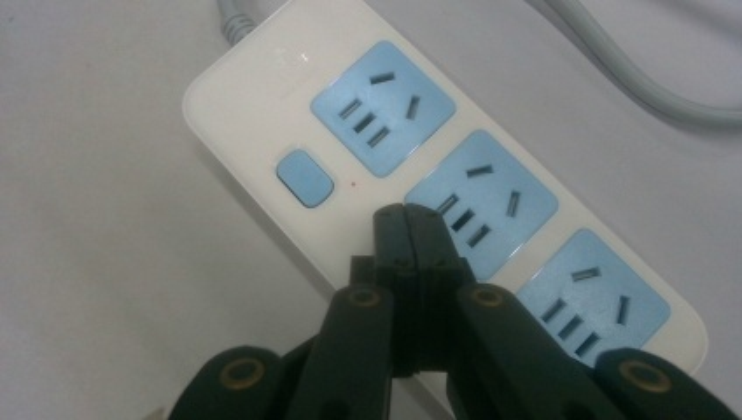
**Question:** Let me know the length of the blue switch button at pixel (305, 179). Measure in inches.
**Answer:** 0.7 inches

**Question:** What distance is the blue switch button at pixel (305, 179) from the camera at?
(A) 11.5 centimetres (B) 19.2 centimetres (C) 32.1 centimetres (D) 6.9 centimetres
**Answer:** (A) 11.5 centimetres

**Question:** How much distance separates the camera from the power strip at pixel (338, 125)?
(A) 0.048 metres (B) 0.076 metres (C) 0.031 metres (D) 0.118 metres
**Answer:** (D) 0.118 metres

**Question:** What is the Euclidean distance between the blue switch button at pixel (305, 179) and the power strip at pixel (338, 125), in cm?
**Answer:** 2.0 centimetres

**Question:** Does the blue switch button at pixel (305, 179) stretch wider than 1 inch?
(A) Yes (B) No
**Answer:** (B) No

